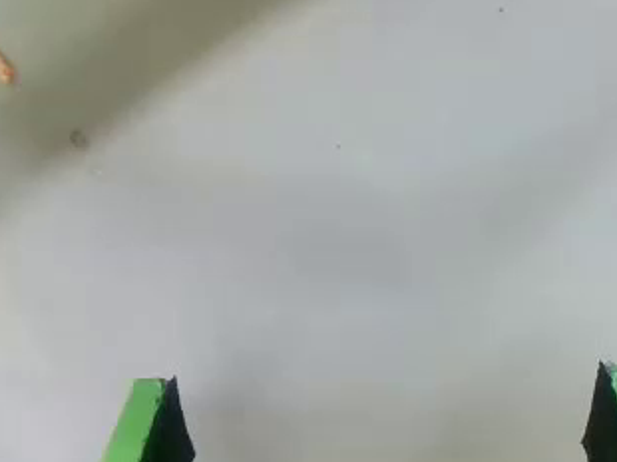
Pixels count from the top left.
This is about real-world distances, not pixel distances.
distance pixel (x=8, y=222) to pixel (x=532, y=58): 0.20 m
camera-to-pixel (x=152, y=363) distance: 0.25 m
pixel (x=608, y=245) range from camera: 0.23 m
